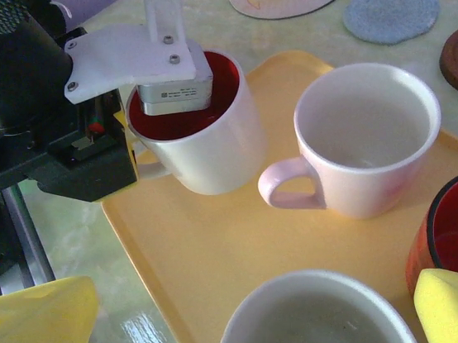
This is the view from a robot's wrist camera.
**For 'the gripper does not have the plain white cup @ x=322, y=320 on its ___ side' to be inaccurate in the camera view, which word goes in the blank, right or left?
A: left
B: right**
B

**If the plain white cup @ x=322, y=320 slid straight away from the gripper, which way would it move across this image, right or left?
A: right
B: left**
A

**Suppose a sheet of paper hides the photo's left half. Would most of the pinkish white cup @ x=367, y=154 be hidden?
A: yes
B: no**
B

